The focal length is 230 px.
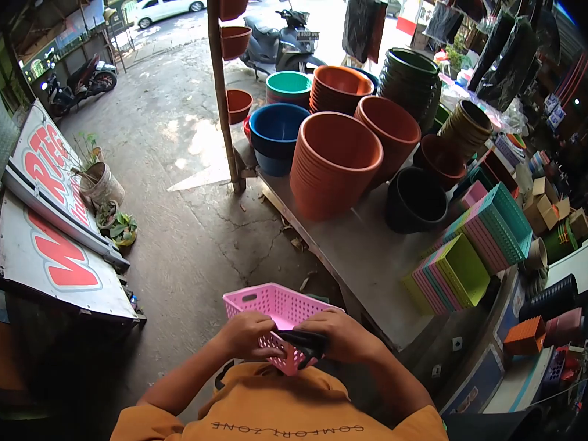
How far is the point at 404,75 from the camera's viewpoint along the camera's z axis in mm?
798

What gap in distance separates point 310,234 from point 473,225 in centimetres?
75.0

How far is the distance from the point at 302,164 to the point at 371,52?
53.2cm

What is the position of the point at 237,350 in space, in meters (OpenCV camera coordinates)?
(-0.100, 0.234, 0.349)

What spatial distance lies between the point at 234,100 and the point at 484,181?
1.619 meters

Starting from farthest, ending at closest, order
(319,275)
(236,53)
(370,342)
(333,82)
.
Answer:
(319,275)
(333,82)
(236,53)
(370,342)

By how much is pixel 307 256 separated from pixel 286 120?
887mm

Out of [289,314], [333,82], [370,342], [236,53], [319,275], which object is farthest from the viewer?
[319,275]

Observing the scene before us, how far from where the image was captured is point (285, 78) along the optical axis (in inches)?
42.71

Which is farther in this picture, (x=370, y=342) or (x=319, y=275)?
(x=319, y=275)

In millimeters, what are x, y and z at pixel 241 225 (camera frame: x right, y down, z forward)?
(-363, 35, 1550)

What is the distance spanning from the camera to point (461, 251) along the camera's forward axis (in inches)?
62.15

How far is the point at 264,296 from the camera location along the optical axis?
63.0cm

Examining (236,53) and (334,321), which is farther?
(236,53)

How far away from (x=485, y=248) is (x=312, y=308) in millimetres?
769

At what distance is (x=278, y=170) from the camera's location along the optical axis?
1.092 metres

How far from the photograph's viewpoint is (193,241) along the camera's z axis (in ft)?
4.805

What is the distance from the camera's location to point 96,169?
1363mm

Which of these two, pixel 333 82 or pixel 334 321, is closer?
pixel 334 321

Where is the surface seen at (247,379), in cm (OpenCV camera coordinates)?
(-9.4, 32.7, 37.5)

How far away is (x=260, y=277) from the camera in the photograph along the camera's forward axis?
4.582 feet

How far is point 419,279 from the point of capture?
2.805 ft

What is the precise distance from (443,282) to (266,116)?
1.059 m
